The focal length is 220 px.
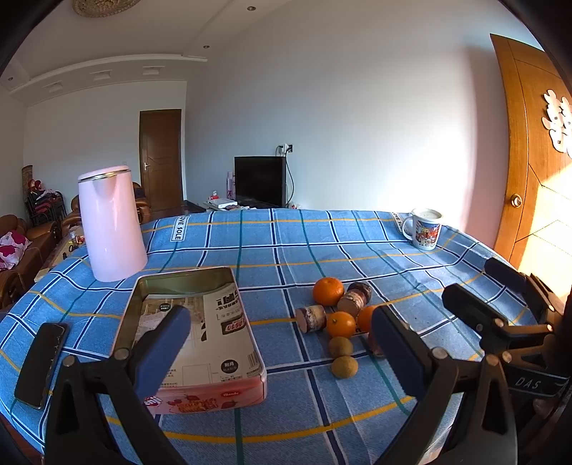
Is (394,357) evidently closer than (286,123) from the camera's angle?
Yes

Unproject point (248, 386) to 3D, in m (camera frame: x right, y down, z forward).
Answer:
(-0.025, 0.116, 0.150)

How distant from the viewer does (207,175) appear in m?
3.215

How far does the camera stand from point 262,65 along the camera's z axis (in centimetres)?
172.2

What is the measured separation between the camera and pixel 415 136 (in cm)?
100.8

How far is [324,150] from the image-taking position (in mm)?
1540

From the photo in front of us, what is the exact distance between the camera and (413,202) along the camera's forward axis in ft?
3.781

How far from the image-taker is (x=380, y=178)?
1276mm

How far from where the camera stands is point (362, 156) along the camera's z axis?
132.8 centimetres

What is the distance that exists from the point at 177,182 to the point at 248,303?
4478 mm

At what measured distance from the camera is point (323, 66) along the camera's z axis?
4.167ft

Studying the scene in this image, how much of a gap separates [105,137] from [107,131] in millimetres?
127

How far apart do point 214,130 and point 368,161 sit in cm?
238.6

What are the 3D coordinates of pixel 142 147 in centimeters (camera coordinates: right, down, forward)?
(-262.8, -186.8, 327.6)

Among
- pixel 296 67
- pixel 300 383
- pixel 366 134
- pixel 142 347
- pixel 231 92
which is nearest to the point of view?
pixel 142 347

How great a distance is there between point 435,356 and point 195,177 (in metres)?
4.141

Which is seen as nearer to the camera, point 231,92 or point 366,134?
point 366,134

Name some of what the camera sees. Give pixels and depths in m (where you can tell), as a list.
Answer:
- worktop (357, 243): 0.527 m
- pink kettle (110, 223): 0.312 m
- mug (423, 229): 0.487 m
- fruits (338, 322): 0.234 m
- phone (41, 357)
- open tin (189, 322)
